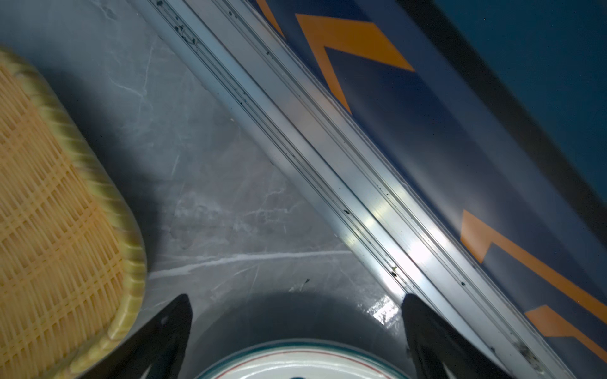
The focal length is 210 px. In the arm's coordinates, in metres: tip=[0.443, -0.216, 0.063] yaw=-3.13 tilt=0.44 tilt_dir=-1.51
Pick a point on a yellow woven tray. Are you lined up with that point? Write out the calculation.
Yellow woven tray: pixel (72, 254)
Spot straight below the gripper: (299, 262)
Offset right in the image ≈ -0.146 m
Offset up in the image ≈ 0.007 m
Image right, in the arm's axes = (cos(yaw), sin(yaw)) = (cos(-3.13), sin(-3.13)) = (-1.000, -0.012)
Image up, in the arm's axes = (-sin(yaw), cos(yaw)) = (0.012, -1.000)
Move = offset right × image right + offset up × image up = -0.146 × (-1.000, -0.012) + 0.007 × (0.012, -1.000) = (0.146, -0.005) m
Goal = tip + move = (0.443, -0.216) + (0.146, -0.005) = (0.589, -0.221) m
Distance to move = √(0.146² + (-0.005)²) = 0.146 m
Lined up (within 0.02 m)? 0.146 ≥ 0.02, so no
